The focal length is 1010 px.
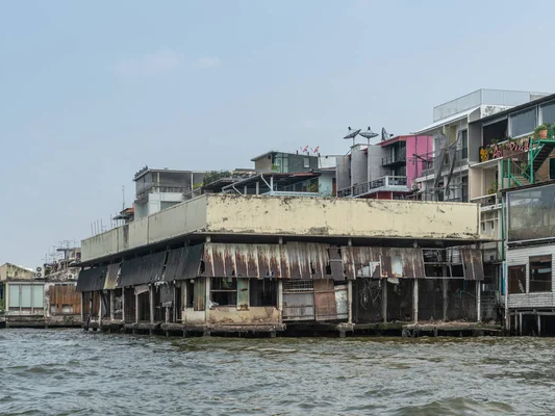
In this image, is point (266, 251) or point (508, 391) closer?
point (508, 391)

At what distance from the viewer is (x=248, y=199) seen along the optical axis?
42615mm

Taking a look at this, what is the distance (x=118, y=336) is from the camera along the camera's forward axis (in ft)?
164

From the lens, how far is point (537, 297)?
44.0 m

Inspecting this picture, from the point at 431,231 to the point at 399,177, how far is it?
21.0m

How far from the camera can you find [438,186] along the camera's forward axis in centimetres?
5994

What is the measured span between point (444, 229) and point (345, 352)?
15317mm

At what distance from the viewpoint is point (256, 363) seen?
27668 mm

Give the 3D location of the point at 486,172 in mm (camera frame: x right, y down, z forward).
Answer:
(11855, -2035, 57431)

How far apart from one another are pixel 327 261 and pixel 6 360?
16.5 metres

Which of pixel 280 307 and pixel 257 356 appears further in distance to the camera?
pixel 280 307

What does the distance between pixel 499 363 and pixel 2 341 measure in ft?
86.2

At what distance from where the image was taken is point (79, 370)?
26.8m

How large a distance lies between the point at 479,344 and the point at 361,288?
9386 mm

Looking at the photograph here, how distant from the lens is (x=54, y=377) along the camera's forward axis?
25.3 m

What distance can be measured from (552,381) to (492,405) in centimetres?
444

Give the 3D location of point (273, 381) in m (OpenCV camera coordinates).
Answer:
(-0.09, 3.93, 22.91)

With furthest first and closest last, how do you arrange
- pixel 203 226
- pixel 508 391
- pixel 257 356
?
1. pixel 203 226
2. pixel 257 356
3. pixel 508 391

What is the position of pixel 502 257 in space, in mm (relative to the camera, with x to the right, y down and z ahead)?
(10614, 2334, 47856)

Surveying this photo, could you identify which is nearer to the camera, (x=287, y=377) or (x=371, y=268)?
(x=287, y=377)

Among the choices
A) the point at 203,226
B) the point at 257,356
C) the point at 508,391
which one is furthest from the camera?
the point at 203,226

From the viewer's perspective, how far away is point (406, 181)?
66398 millimetres

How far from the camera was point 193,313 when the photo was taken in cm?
4312
